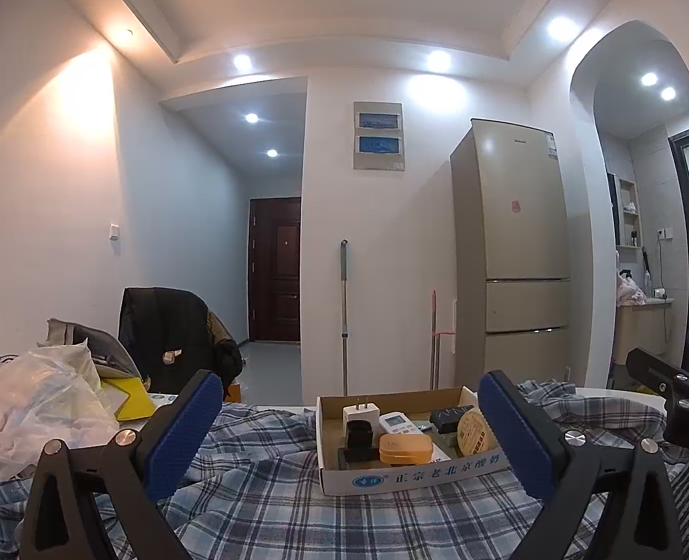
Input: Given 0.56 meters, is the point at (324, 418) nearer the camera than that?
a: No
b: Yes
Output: b
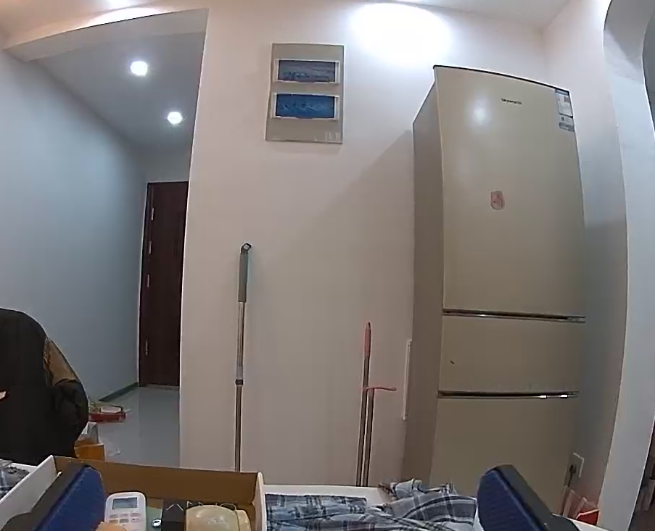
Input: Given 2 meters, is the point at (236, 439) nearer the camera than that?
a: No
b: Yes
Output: b
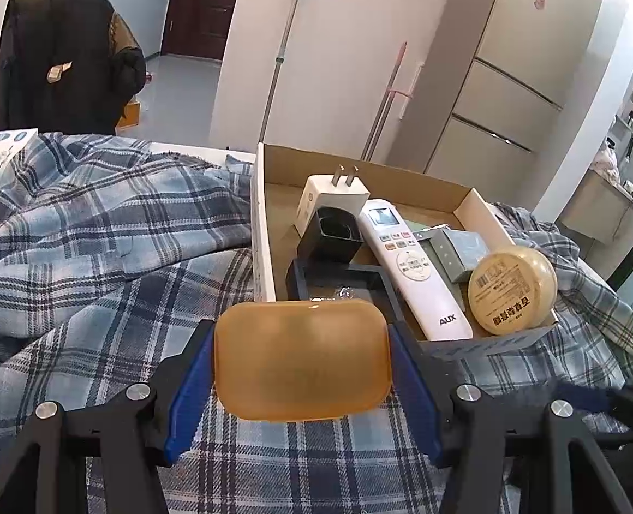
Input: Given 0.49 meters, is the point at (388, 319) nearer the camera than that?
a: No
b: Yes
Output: b
